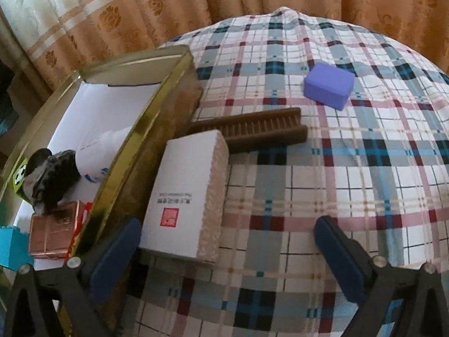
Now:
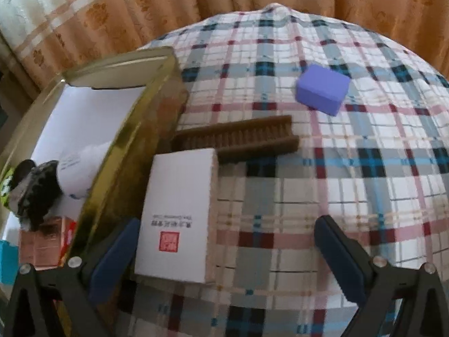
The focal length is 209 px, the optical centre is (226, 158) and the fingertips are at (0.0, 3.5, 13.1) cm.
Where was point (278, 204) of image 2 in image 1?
[288, 189]
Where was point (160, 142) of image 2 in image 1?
[176, 132]
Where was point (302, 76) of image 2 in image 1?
[310, 73]
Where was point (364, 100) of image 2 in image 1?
[369, 96]
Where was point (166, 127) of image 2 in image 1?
[182, 119]
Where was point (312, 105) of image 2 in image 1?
[319, 100]
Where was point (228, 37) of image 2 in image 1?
[239, 38]
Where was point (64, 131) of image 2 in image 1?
[80, 125]
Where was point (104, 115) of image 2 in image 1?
[120, 109]
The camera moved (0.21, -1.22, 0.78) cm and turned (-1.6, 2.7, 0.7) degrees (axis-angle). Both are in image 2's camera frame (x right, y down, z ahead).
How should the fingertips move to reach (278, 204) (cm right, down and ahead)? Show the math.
Match in image 1: (288, 189)
Lens distortion: small
Without the rotation = (288, 189) rotated by (1.6, -2.7, -0.7) degrees = (278, 182)
Disparity in y = 182 - 204 = -22 px
Pixels from centre = 182 - 158 = 24 px
Depth = (focal length × move down - pixels from centre × move ahead) / disparity = (209 × (-1.22) - 24 × 0.78) / (-22) = (-254.98 - 18.72) / (-22) = -273.7 / (-22) = 12.4 cm
Right of the camera ≈ 3.2 cm
Down from the camera ≈ 2.9 cm
From the fingertips = (right, down, depth) - fingertips = (3.2, 2.9, 12.4) - (0.0, 3.5, 13.1) = (3.2, -0.6, -0.7) cm
Would closing now pinch that exact spot? maybe
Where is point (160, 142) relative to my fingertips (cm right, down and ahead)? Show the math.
Match in image 1: (176, 132)
Lens distortion: small
Without the rotation = (176, 132) rotated by (1.6, -2.7, -0.7) degrees = (165, 126)
Disparity in y = 126 - 142 = -16 px
Pixels from centre = 126 - 158 = -32 px
Depth = (focal length × move down - pixels from centre × move ahead) / disparity = (209 × (-1.22) - (-32) × 0.78) / (-16) = (-254.98 - (-24.96)) / (-16) = -230.02 / (-16) = 14.4 cm
Right of the camera ≈ -4.8 cm
Down from the camera ≈ -1.1 cm
From the fingertips = (right, down, depth) - fingertips = (-4.8, -1.1, 14.4) - (0.0, 3.5, 13.1) = (-4.8, -4.6, 1.3) cm
Would closing now pinch that exact spot? no
